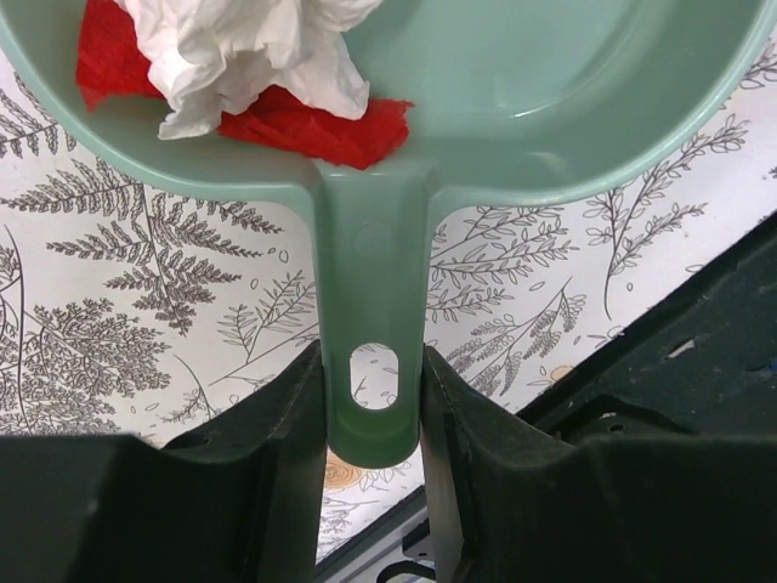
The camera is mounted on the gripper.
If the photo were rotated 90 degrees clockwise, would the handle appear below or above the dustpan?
Above
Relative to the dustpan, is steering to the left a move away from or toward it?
Away from
